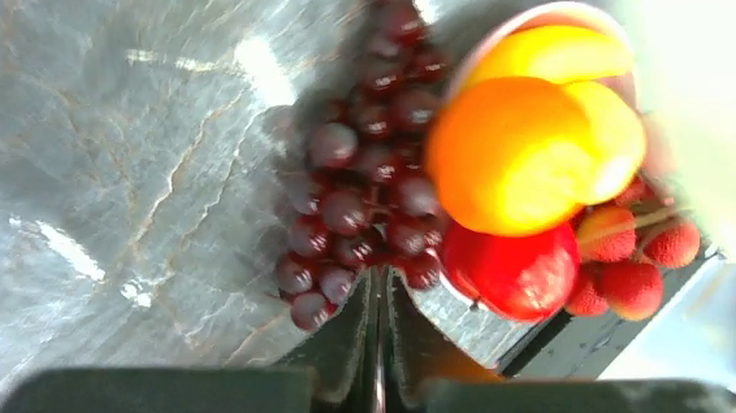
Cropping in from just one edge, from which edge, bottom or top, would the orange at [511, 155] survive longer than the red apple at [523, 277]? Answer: bottom
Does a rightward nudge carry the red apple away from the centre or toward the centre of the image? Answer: away from the centre
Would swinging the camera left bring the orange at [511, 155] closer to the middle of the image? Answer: no
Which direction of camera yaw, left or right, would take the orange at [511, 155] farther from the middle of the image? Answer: left
